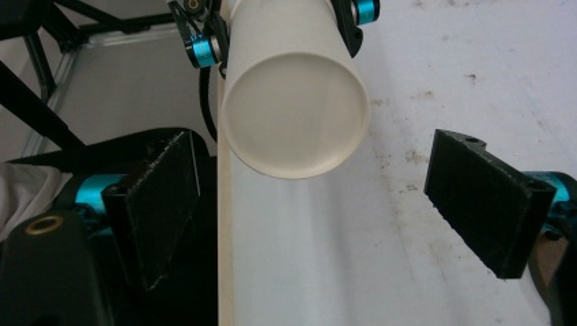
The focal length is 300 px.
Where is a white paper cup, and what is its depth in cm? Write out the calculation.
Pixel: (295, 114)
Edges: (225, 89), (365, 89)
Size in the image = 365 - 225 = 140 px
True size ≈ 5.0 cm
Distance from the camera = focal length × true size / size in the image = 300 × 5.0 / 140 = 10.7 cm
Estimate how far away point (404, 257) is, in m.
0.234
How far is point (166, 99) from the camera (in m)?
1.236
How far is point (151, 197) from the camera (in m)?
0.078
